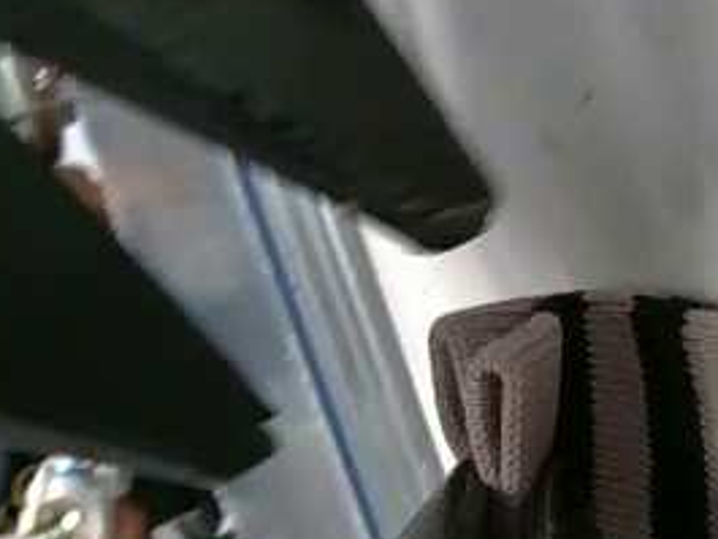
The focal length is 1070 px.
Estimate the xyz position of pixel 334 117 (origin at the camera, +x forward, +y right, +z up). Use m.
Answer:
(0.104, -0.002, 0.014)

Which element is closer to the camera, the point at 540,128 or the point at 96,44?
the point at 96,44

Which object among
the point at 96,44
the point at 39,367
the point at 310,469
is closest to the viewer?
the point at 96,44

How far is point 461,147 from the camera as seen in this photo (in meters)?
0.112

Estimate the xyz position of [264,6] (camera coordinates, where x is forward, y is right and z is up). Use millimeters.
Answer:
(108, -9, 25)

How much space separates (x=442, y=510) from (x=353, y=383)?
0.621 ft

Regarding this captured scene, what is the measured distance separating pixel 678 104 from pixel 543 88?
34mm

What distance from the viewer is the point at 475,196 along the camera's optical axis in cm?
11.1

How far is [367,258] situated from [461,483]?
0.133m

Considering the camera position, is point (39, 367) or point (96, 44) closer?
point (96, 44)

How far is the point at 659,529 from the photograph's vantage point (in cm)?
13.7

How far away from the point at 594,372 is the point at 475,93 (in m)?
0.058

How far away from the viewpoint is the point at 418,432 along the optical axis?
0.271 m

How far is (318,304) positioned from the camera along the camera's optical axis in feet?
1.048

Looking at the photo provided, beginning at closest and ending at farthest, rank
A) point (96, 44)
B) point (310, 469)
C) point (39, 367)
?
point (96, 44), point (39, 367), point (310, 469)

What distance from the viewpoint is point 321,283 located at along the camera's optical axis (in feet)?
1.009

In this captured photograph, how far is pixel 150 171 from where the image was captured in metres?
0.564

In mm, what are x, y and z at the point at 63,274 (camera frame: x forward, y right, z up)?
(153, -39, -1)

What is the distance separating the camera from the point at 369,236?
259mm

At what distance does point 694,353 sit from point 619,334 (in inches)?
0.54

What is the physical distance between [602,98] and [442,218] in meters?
0.041

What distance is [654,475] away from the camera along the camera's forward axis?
136 millimetres
